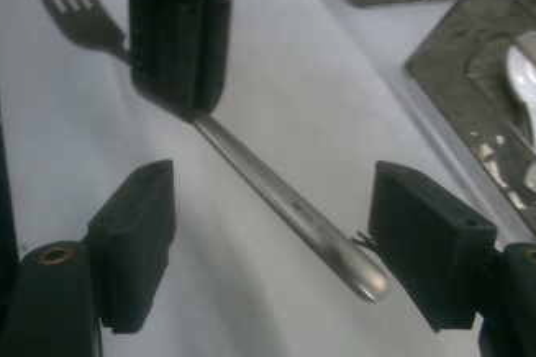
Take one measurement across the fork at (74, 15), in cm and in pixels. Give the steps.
Physical size ≈ 2.0 cm
Edge pixels: (58, 27), (97, 0)
Size in pixels = √((97 - 58)² + (27 - 0)²) = 47 px
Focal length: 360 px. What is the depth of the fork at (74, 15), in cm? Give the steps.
Depth = focal length × physical size / size in pixels = 360 × 2.0 / 47 = 15.3 cm
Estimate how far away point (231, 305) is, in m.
0.149
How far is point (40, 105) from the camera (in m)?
0.173
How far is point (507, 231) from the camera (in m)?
0.203
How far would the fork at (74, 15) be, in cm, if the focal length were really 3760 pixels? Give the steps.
Depth = focal length × physical size / size in pixels = 3760 × 2.0 / 47 = 160.0 cm
